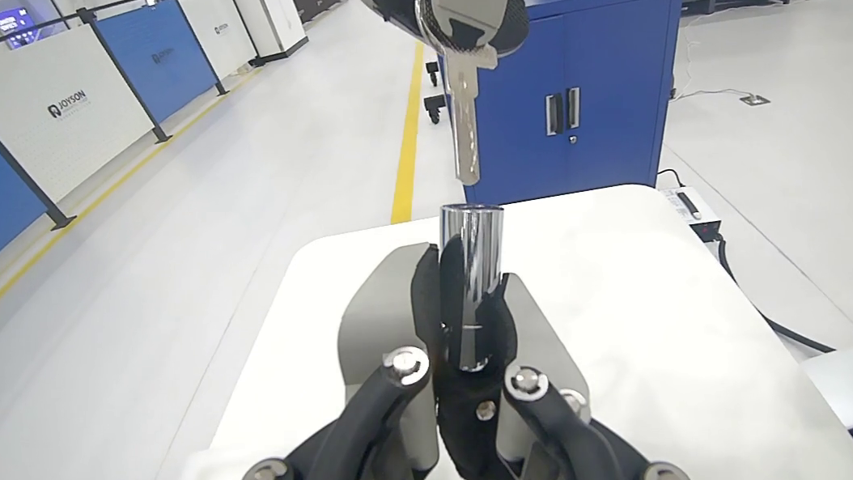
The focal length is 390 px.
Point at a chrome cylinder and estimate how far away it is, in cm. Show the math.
Location: (471, 231)
Edge pixels: (466, 371), (472, 205)
Size in pixels = √((472 − 466)² + (371 − 205)²) = 166 px
Actual size ≈ 5.0 cm
Depth = focal length × actual size / size in pixels = 390 × 5.0 / 166 = 11.7 cm
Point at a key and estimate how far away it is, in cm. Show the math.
Location: (460, 64)
Edge pixels: (471, 52), (471, 184)
Size in pixels = 184 − 52 = 132 px
Actual size ≈ 4.0 cm
Depth = focal length × actual size / size in pixels = 390 × 4.0 / 132 = 11.8 cm
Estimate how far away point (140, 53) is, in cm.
348.3
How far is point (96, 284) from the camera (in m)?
1.915
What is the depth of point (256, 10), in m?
4.976
